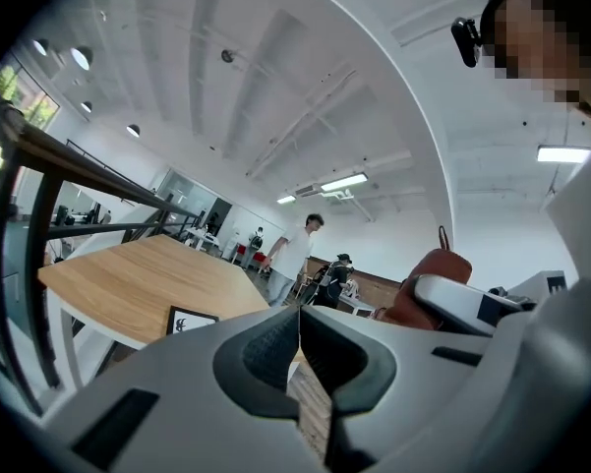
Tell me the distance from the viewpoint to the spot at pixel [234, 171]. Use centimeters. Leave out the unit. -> 581.2
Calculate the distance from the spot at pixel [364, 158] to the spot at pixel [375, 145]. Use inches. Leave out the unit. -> 17.8
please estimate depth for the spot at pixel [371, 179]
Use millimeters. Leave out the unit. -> 3168
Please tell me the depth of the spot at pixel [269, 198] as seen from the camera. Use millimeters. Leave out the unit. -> 6519
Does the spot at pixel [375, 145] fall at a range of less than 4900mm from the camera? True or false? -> True.
